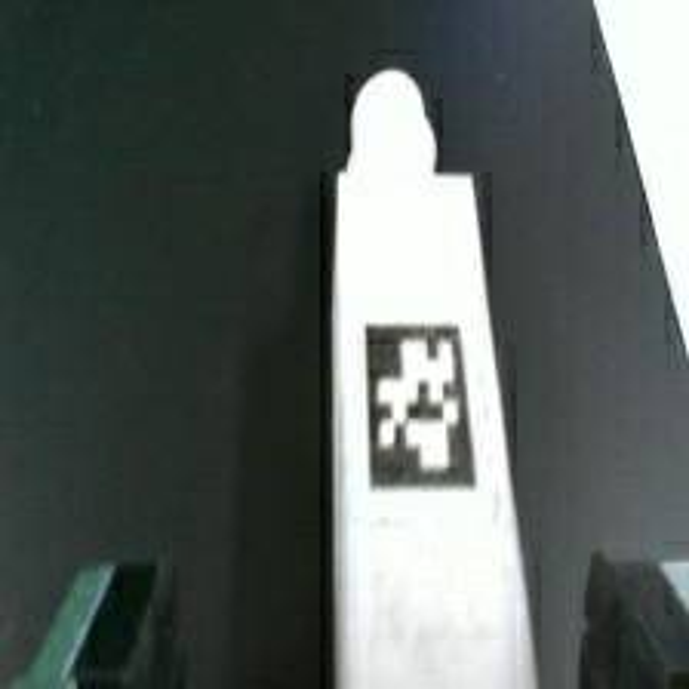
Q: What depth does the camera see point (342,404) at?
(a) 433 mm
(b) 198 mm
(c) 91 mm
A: (c) 91 mm
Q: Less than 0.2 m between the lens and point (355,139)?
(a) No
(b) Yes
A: (b) Yes
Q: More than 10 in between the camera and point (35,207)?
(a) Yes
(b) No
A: (b) No
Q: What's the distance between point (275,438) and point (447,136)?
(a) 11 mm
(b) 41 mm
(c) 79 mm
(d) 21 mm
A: (c) 79 mm
